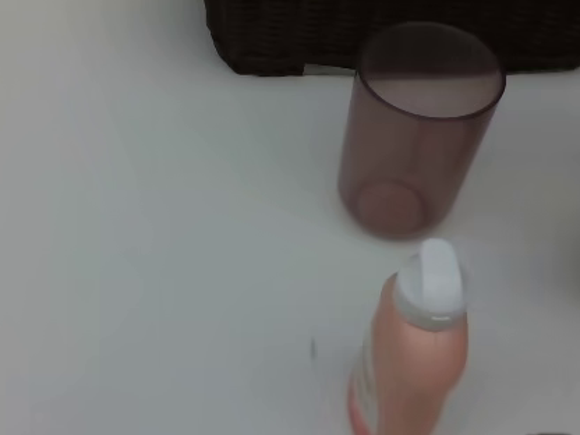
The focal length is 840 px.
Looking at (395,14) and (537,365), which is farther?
(395,14)

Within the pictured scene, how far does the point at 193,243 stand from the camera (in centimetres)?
45.8

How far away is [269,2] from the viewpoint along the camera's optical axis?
0.48 meters

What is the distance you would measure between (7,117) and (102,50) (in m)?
0.08

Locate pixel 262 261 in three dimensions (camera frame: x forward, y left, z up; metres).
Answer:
(0.454, 0.015, -0.024)

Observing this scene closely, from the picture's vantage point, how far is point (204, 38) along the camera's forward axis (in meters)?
0.56

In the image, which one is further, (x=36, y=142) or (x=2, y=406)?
(x=36, y=142)

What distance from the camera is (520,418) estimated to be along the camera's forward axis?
41.3cm

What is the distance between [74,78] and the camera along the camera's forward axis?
52.4cm

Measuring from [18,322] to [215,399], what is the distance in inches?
4.24

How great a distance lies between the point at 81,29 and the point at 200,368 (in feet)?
0.84

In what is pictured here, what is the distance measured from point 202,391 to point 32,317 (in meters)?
0.10

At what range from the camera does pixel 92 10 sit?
562 mm

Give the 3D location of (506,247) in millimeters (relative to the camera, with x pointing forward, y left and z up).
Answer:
(476, -119, -17)

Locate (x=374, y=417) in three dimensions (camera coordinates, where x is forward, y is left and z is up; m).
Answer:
(0.354, -0.035, -0.084)

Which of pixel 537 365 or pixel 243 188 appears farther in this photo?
pixel 243 188

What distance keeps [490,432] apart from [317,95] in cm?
23.3

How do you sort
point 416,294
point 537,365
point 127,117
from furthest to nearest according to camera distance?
point 127,117 > point 537,365 > point 416,294

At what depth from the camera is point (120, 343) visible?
0.42 metres

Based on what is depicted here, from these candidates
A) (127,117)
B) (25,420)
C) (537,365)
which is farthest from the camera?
(127,117)

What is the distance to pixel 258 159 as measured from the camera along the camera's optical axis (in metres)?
0.50

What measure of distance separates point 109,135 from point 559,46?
0.28 meters

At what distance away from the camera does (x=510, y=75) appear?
1.831 feet
